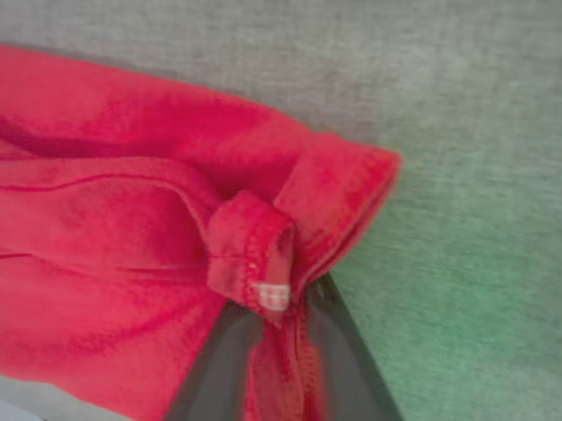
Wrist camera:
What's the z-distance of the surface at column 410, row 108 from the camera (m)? 0.064m
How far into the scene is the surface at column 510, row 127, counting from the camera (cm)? 6.1cm
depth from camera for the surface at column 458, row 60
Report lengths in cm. 5.9cm
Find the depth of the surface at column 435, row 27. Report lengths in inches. 2.3in
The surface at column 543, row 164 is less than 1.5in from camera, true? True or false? false
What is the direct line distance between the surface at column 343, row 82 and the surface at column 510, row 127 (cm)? 3.7cm
